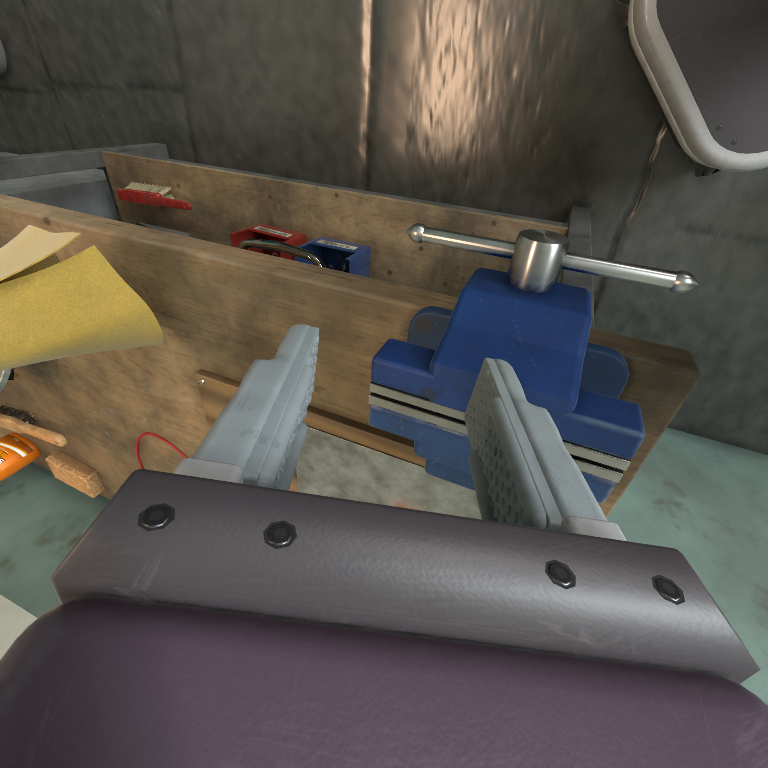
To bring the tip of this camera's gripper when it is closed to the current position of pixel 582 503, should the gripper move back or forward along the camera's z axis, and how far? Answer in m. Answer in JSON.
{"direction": "back", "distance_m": 0.063}

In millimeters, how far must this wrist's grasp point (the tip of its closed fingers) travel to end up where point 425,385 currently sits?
71

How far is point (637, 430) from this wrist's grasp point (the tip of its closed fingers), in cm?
12.5

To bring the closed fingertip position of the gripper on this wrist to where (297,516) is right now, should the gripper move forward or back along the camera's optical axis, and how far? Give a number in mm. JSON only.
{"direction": "back", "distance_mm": 91}

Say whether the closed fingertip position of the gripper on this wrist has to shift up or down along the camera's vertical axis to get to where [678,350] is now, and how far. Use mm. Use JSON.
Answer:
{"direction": "up", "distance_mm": 22}

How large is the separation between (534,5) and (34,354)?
3.636 feet

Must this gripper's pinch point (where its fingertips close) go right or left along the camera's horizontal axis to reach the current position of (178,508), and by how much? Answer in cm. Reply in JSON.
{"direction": "left", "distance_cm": 3.5}

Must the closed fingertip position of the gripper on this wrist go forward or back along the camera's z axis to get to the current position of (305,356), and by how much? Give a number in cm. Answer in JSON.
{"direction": "back", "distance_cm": 2.9}

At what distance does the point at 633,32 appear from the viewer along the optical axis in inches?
27.35

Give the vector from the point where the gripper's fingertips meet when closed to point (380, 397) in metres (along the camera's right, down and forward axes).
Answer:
(-0.007, 0.012, 0.088)

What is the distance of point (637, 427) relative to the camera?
0.193m

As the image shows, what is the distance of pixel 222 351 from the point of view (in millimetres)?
467

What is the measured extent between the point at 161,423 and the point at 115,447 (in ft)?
0.621

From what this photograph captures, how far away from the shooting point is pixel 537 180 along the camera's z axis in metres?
1.008

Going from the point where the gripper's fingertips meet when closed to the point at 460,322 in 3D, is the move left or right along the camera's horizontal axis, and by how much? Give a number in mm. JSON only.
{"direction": "right", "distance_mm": 39}

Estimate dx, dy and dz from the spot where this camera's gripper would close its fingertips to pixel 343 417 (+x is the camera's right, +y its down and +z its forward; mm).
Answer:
(-49, 41, 290)

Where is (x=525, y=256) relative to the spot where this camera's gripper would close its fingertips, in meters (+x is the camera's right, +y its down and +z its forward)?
(0.076, -0.069, 0.075)

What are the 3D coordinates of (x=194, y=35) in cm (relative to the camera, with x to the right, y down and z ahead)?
(-54.0, -99.2, 114.1)

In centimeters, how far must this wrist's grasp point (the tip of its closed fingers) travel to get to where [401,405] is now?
8.5

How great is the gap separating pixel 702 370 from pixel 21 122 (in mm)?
2529
